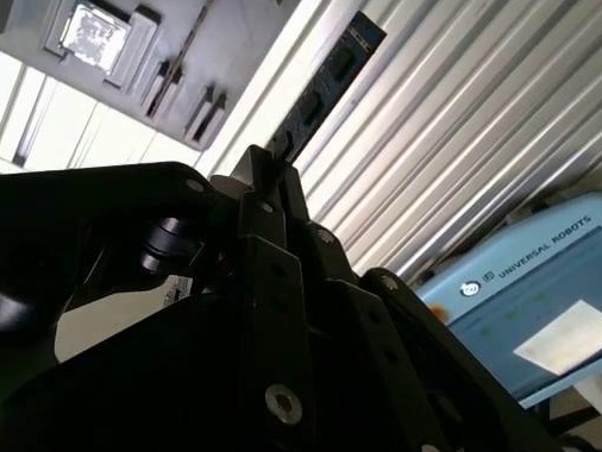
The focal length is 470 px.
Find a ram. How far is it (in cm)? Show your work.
Pixel: (331, 86)
Edges: (280, 148), (373, 21)
Apparent size = sqrt((373 - 280)^2 + (148 - 21)^2) = 157 px
Physical size ≈ 4.8 cm
Distance from the camera = focal length * physical size / apparent size = 470 * 4.8 / 157 = 14.4 cm
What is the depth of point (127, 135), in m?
0.360
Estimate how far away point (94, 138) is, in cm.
36.1
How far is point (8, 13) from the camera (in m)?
0.305
